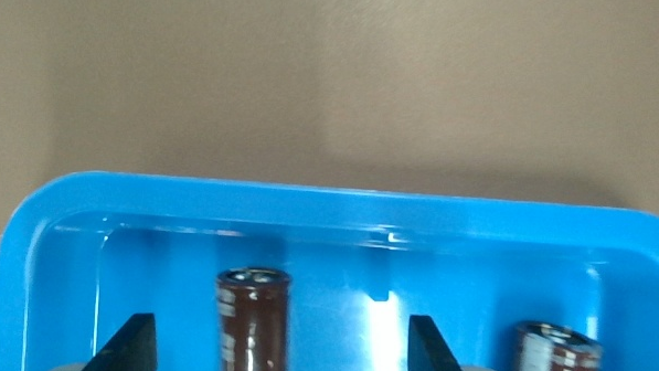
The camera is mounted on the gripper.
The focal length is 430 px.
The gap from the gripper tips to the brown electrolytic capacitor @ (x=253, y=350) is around 0.02 meters.
